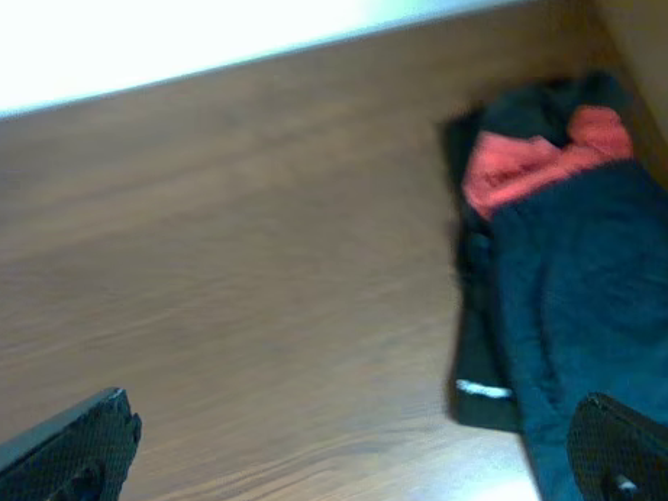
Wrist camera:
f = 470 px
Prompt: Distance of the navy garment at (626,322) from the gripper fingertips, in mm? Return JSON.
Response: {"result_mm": 416}

